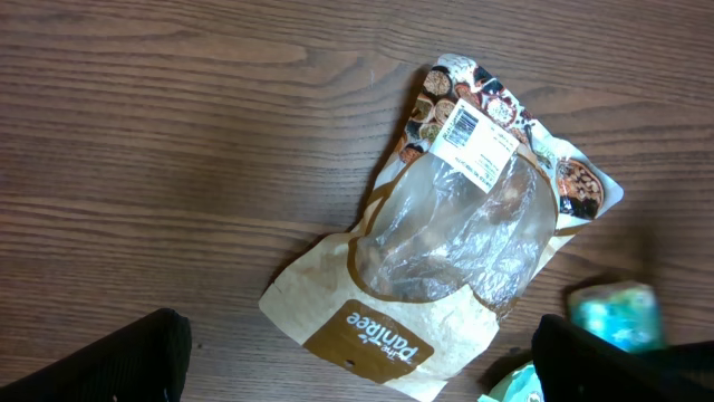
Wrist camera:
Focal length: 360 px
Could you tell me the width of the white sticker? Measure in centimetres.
4.4

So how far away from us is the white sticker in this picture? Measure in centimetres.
21.6

